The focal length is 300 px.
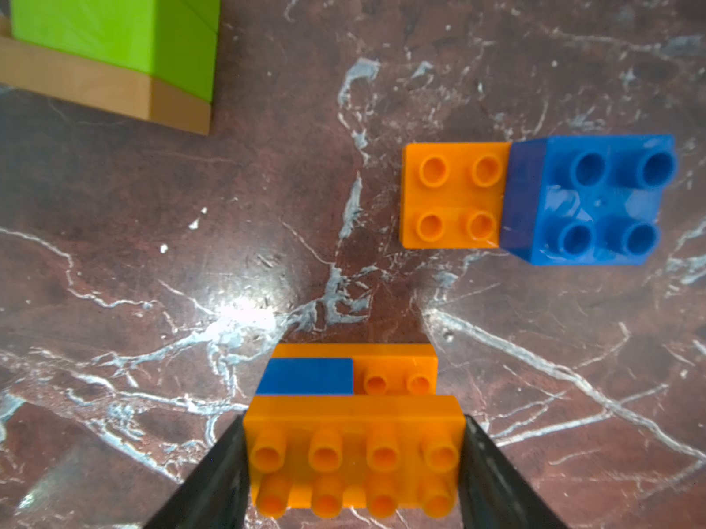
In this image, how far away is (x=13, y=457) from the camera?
139mm

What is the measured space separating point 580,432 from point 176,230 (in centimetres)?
18.7

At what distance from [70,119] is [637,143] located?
0.169 metres

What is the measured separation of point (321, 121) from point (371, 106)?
0.058 ft

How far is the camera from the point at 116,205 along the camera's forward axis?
108 mm

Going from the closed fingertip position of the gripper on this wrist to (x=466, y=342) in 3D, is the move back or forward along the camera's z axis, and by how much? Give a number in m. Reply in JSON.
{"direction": "forward", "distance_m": 0.026}

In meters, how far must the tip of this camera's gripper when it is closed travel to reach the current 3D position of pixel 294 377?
0.025

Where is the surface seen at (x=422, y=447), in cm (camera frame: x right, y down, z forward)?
(1.9, 4.8, 8.4)

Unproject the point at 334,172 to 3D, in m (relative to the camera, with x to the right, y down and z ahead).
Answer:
(-0.007, -0.030, 0.104)

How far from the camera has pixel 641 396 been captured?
0.421ft

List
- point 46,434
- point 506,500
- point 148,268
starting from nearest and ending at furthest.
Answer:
1. point 506,500
2. point 148,268
3. point 46,434

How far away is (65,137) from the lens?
10.2 centimetres

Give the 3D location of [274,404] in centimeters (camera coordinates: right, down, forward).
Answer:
(-2.4, 3.9, 9.0)

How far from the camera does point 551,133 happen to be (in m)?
0.101

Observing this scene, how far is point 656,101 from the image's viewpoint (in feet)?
0.322

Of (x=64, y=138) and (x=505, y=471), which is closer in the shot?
(x=505, y=471)

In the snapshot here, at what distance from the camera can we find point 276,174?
0.105 metres

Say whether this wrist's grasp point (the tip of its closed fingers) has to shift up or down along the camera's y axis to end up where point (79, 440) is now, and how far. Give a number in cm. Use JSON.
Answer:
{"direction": "down", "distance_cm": 2.6}

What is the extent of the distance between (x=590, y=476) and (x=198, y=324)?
0.187 m

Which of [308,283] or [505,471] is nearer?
[505,471]

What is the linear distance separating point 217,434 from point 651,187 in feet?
0.566

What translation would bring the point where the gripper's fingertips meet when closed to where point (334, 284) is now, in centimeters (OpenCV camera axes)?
(-0.7, -4.2, 1.9)

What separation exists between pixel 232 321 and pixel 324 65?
0.307 feet

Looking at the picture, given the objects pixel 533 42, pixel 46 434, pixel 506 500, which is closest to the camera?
pixel 506 500

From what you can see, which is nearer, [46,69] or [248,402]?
[46,69]

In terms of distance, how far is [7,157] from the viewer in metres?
0.103

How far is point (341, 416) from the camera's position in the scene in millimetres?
85
